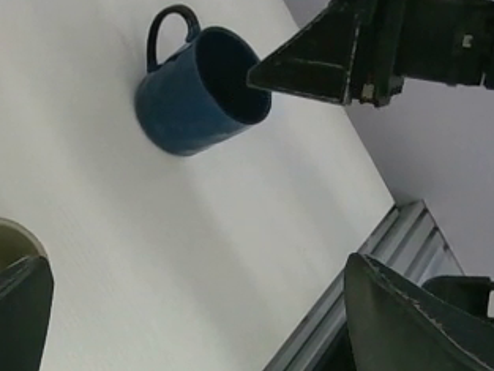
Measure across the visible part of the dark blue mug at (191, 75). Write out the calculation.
Real size ≈ 10.8 cm
Endpoints: (136, 101), (250, 49)
Size in pixels = √((250 − 136)² + (101 − 49)²) = 125 px
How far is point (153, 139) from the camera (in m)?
0.536
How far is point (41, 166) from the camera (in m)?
0.452
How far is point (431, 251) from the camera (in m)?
0.825
